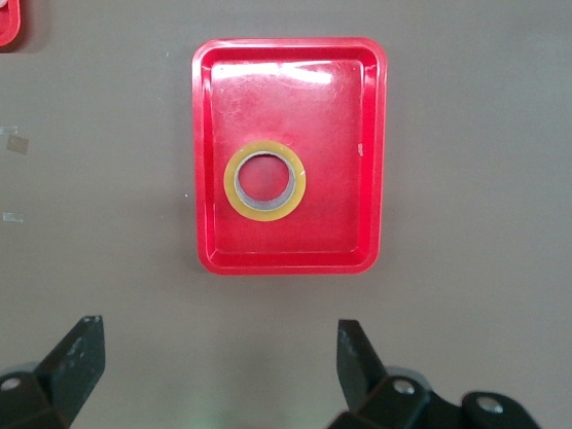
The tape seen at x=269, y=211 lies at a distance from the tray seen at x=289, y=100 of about 0.162 meters.
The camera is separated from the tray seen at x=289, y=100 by 0.572 meters.
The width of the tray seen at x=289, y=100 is 0.267 meters.
